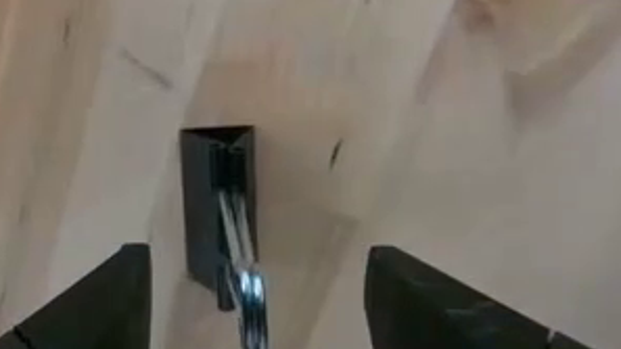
The straight-line distance between the small black binder clip seen at (220, 218) and the surface at (398, 97) is 4.2 centimetres.
The depth of the surface at (222, 222) is 12.2 centimetres.
Weighing the small black binder clip seen at (220, 218) against the surface at (421, 197) for camera distance, the nearer is the small black binder clip seen at (220, 218).
The distance of the surface at (1, 247) from the surface at (180, 180) is about 3.8 centimetres.
The photo places the surface at (1, 247) at a depth of 12.5 centimetres.
From the surface at (222, 222) to the surface at (431, 170) it is 4.5 centimetres.
By my estimate, the surface at (431, 170) is 14.1 centimetres from the camera.
